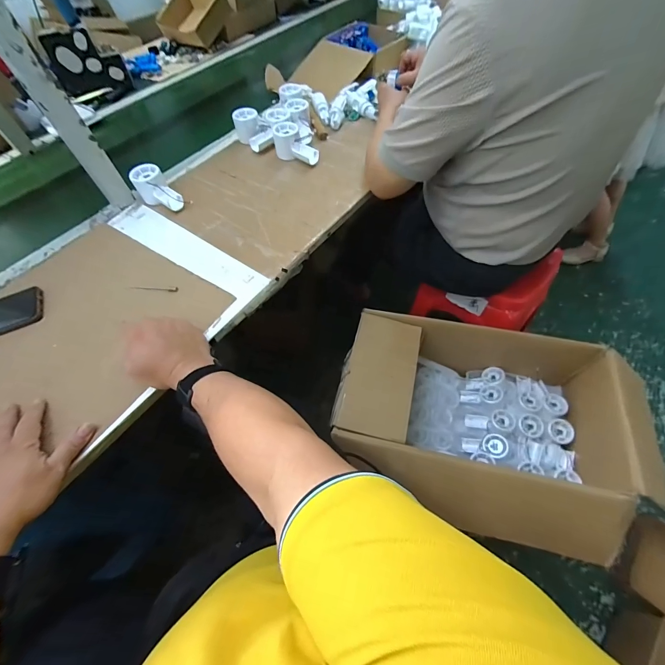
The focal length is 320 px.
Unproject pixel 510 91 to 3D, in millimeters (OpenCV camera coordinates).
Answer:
(233, -316, 420)

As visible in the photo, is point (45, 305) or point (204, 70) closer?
point (45, 305)

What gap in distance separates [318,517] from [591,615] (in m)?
1.11

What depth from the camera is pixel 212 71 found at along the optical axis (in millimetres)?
1164

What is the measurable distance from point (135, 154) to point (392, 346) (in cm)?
107.3

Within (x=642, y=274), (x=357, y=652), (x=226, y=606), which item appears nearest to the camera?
(x=357, y=652)

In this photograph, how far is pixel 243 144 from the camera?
80.4cm

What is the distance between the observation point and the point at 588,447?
2.384 ft

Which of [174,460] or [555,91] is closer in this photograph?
[555,91]

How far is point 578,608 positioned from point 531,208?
1049 mm

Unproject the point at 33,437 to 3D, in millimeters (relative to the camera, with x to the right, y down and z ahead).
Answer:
(-377, 134, 407)

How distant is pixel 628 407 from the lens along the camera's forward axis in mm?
657

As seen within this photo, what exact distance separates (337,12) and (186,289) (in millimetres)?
1767

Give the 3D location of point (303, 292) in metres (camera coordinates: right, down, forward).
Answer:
(-0.111, -0.158, 1.264)

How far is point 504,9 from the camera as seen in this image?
0.37 meters

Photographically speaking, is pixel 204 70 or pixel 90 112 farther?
pixel 204 70

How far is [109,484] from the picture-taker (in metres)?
0.67

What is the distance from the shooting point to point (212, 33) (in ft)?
3.83

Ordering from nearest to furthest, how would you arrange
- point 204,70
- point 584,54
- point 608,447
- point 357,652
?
1. point 357,652
2. point 584,54
3. point 608,447
4. point 204,70

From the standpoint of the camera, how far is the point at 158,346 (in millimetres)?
431

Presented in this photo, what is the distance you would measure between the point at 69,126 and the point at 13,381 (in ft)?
1.45

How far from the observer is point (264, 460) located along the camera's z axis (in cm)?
27.5

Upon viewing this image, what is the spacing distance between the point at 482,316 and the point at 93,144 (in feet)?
3.06
